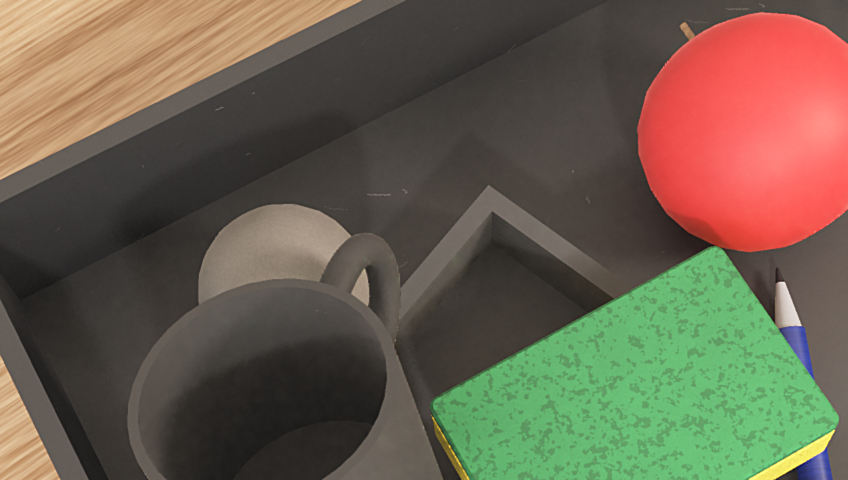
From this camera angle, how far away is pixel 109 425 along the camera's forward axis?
1.851 ft

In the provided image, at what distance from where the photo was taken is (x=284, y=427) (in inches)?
20.60

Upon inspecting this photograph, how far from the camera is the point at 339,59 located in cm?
55.2

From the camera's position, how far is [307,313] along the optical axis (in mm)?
479

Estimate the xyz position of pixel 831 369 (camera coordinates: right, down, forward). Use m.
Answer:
(0.139, 0.044, 0.565)

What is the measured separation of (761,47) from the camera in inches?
20.62

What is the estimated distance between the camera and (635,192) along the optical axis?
1.941 feet

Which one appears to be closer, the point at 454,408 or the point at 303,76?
the point at 454,408

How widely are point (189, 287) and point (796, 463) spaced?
0.707 ft

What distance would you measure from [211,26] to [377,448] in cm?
24.3

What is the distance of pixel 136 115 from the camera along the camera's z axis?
0.527 meters

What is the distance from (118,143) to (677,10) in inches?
8.66

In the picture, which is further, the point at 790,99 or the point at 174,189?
the point at 174,189

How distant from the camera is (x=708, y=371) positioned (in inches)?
19.81

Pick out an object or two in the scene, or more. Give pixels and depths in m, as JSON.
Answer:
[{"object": "mug", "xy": [285, 383], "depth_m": 0.507}]

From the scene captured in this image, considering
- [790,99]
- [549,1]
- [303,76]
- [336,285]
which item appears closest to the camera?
[336,285]

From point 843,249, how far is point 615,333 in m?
0.116

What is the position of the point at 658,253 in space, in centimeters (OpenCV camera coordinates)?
(8.2, 0.5, 58.3)
